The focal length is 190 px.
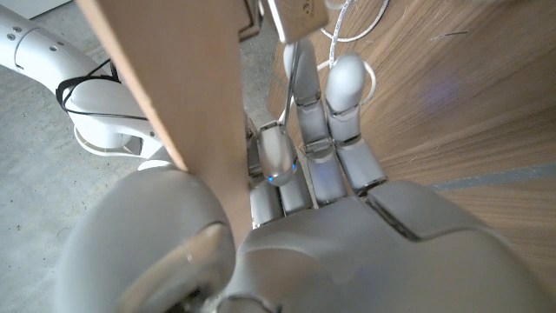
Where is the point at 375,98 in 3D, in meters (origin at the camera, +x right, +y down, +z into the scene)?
(0.203, -0.116, 0.386)

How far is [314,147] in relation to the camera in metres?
0.11

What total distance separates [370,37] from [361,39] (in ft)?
0.06

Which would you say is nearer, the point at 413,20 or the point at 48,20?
the point at 413,20

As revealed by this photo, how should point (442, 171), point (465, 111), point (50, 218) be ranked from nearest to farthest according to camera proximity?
1. point (465, 111)
2. point (442, 171)
3. point (50, 218)

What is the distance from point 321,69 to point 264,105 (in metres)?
0.40

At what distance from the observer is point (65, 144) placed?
699 millimetres

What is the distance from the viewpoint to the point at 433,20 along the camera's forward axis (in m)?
0.25

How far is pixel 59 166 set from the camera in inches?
26.83

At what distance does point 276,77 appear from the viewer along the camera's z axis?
64.3 cm

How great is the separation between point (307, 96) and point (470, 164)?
375 mm

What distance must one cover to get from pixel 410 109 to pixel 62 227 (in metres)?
1.03

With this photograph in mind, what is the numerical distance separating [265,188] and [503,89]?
326 mm

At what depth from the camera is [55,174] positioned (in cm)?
67.4

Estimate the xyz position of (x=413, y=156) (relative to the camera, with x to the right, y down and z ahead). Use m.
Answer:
(0.286, -0.011, 0.395)

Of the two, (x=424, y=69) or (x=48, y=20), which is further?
(x=48, y=20)

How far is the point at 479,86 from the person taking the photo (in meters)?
0.25

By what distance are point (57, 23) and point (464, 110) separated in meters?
1.28

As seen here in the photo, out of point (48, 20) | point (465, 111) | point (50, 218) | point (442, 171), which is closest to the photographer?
point (465, 111)

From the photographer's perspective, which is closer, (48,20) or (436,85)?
(436,85)

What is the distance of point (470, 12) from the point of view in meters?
0.22

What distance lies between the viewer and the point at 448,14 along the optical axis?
23.4 centimetres

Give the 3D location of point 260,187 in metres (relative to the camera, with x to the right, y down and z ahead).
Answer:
(-0.008, 0.013, 0.107)
